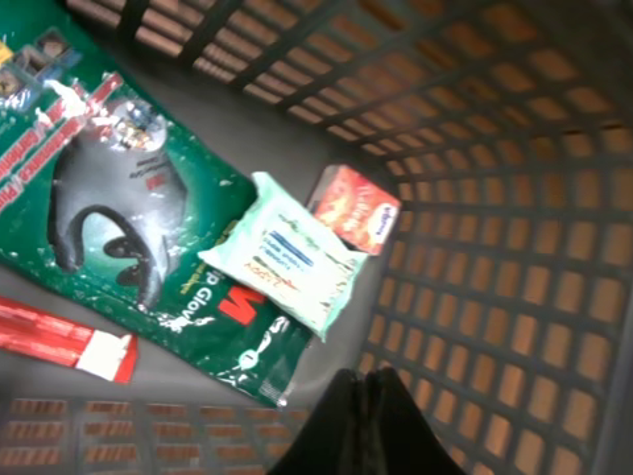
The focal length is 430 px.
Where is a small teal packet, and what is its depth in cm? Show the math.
Pixel: (284, 255)
Edge pixels: (263, 293), (314, 218)
Span in pixels = √((314 − 263)² + (293 − 218)²) = 91 px
Actual span ≈ 6.7 cm
Distance = focal length × actual span / span in pixels = 430 × 6.7 / 91 = 31.7 cm
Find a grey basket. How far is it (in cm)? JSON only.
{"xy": [528, 110], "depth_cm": 24.4}
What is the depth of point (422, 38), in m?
0.208
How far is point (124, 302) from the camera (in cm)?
27.3
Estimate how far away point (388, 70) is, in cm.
24.3
